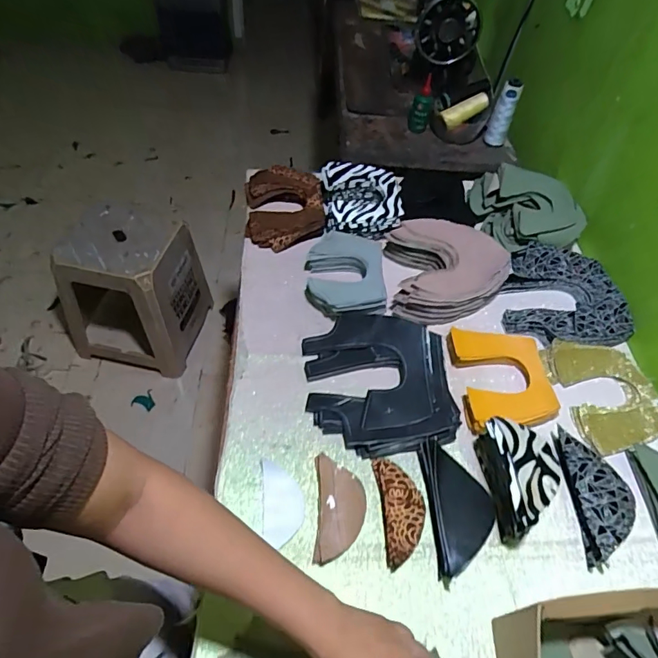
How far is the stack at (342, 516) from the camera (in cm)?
54.1
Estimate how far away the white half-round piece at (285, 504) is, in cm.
54.3
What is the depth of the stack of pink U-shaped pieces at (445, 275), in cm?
76.1
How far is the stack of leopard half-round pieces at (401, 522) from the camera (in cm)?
54.5
